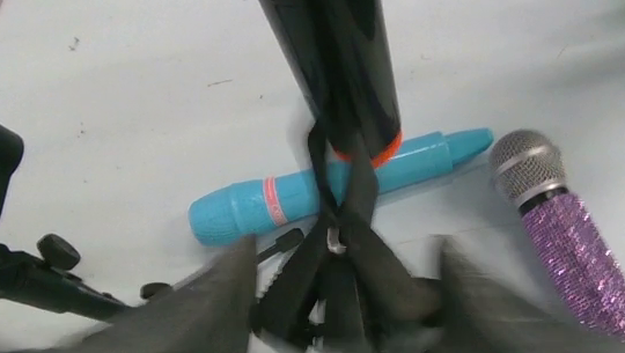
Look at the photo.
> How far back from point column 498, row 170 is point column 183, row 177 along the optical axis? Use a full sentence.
Taking point column 498, row 170 as the reference, point column 183, row 177 is farther away by 0.119 m.
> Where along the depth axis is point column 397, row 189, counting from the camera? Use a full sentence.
Seen from the camera, point column 397, row 189 lies at a depth of 0.386 m.
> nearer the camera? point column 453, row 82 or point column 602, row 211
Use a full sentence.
In the comparison between point column 453, row 82 and point column 602, row 211, the closer to the camera is point column 602, row 211.
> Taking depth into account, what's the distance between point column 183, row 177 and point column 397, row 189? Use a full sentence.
Measured in 3D, the distance from point column 183, row 177 to point column 397, row 189 is 0.193 m.
